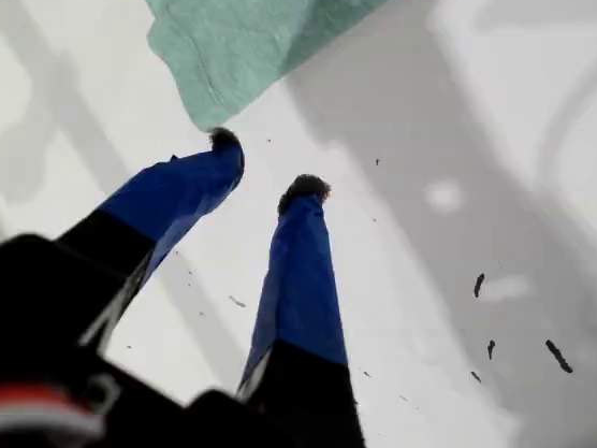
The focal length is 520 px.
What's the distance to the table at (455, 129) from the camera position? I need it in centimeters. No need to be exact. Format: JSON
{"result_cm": 20}
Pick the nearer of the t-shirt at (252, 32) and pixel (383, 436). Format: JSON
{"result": "t-shirt at (252, 32)"}
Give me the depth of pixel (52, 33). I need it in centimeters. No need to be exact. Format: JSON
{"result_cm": 28}
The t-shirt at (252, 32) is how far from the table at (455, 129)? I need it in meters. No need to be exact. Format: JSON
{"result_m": 0.09}
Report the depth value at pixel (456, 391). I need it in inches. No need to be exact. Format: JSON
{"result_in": 10}
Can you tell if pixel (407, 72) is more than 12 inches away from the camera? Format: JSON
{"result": false}
